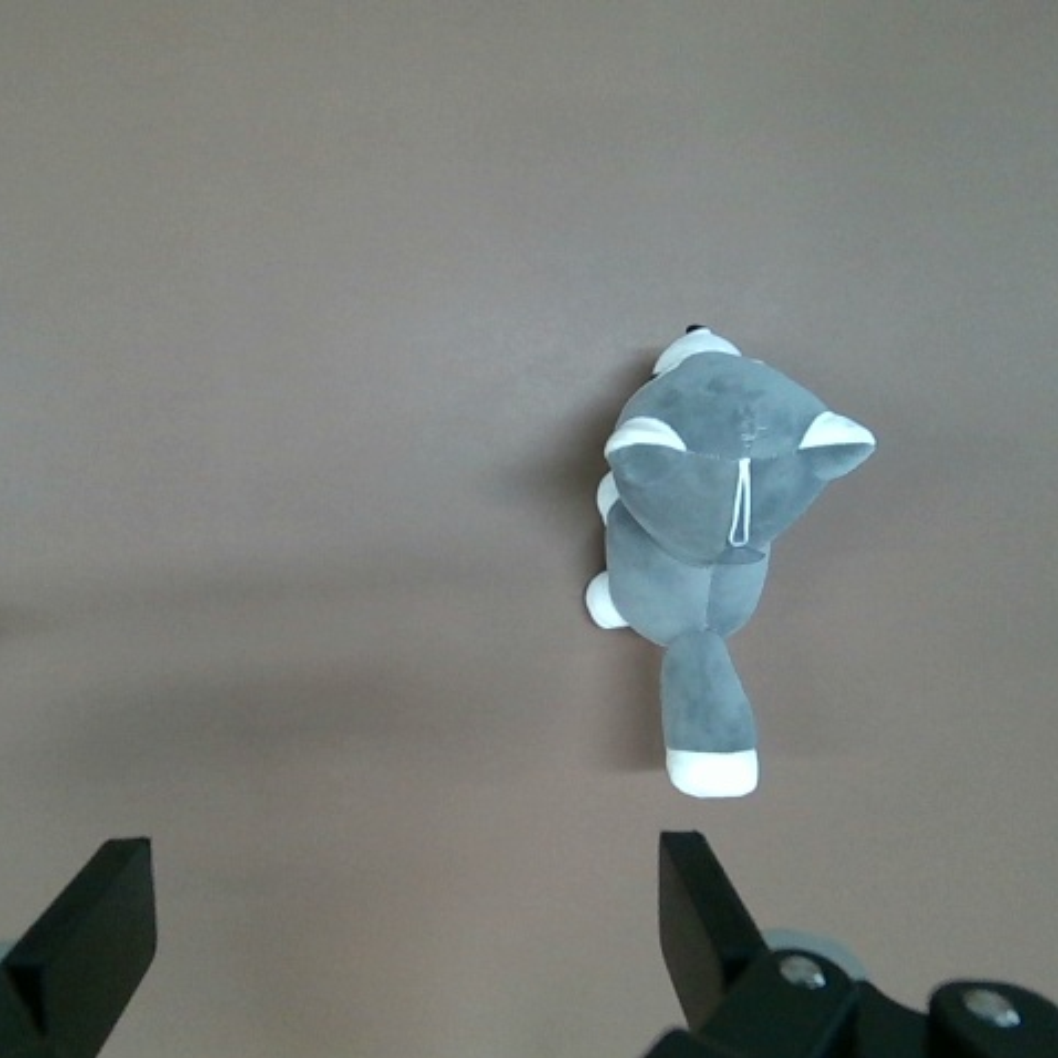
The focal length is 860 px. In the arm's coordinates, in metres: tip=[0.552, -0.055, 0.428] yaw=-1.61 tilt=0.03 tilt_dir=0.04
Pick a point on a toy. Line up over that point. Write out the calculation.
Toy: at (720, 452)
Where the gripper would land: (444, 569)
Gap right in the picture ≈ 0.146 m
Gap up in the picture ≈ 0.077 m
Picture right, in the arm's axes = (cos(yaw), sin(yaw)) = (cos(-1.61), sin(-1.61)) = (-0.039, -0.999)
Picture up, in the arm's axes = (-sin(yaw), cos(yaw)) = (0.999, -0.039)
Move = gap right × picture right + gap up × picture up = 0.146 × (-0.039, -0.999) + 0.077 × (0.999, -0.039) = (0.071, -0.149) m
New position = tip + move = (0.552, -0.055) + (0.071, -0.149) = (0.623, -0.204) m
Distance to move = √(0.071² + (-0.149)²) = 0.165 m
Lined up to begin with (within 0.02 m)? 0.165 ≥ 0.02, so no
